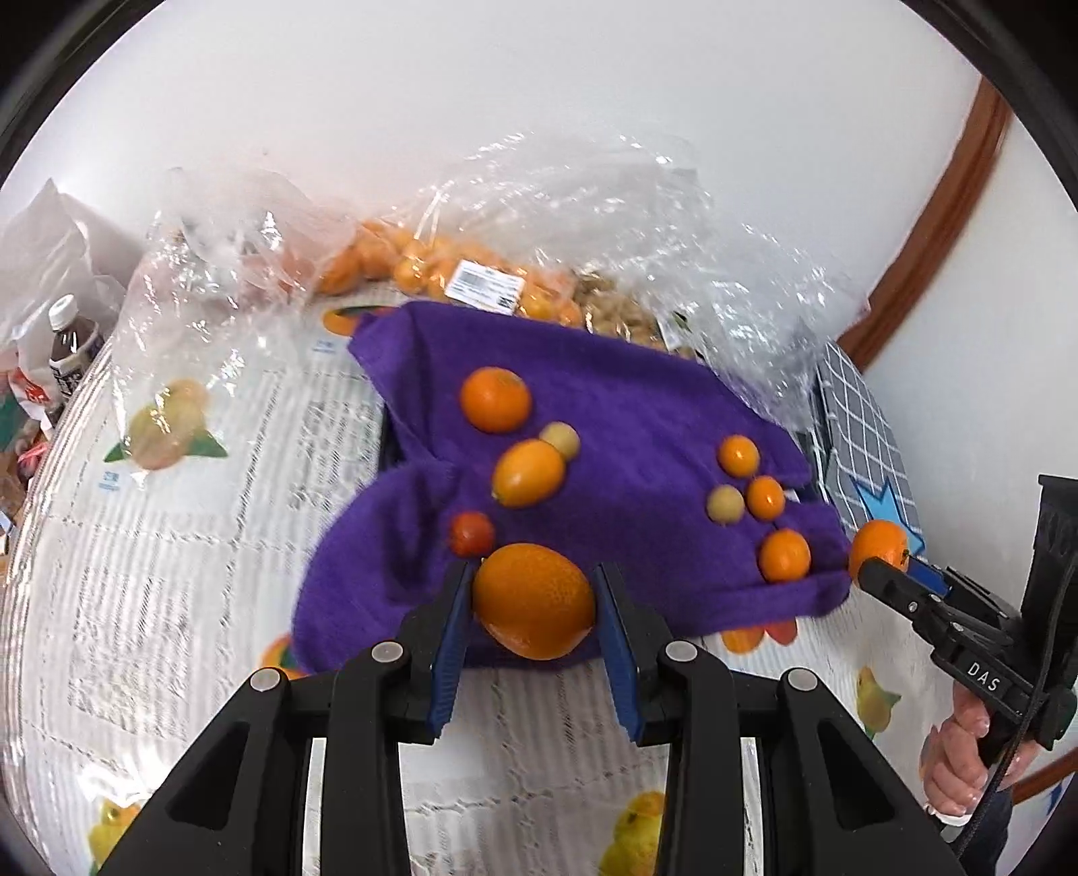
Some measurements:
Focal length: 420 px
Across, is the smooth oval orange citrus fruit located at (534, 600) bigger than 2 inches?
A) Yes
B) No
B)
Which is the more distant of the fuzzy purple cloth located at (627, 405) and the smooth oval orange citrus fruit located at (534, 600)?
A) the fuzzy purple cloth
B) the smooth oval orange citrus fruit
A)
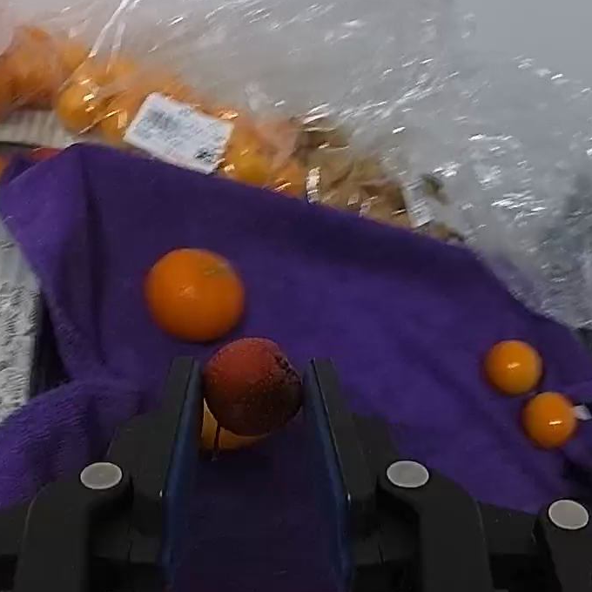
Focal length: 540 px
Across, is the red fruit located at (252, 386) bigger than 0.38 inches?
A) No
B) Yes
B)
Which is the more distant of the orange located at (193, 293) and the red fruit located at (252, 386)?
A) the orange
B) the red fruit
A)
